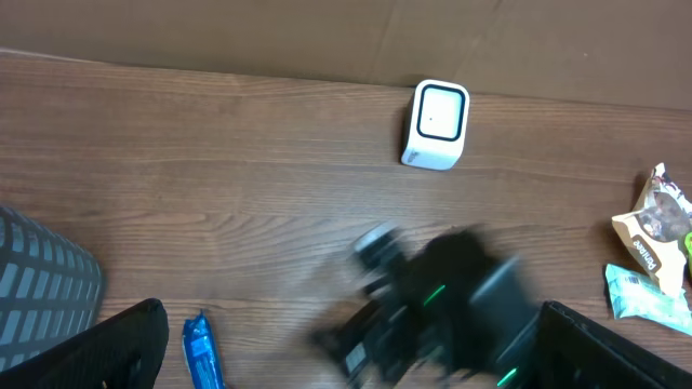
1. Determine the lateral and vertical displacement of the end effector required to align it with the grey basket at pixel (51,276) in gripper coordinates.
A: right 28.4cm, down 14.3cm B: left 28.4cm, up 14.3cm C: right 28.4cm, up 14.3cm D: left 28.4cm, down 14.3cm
D
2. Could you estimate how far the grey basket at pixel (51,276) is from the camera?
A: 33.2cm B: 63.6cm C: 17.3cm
A
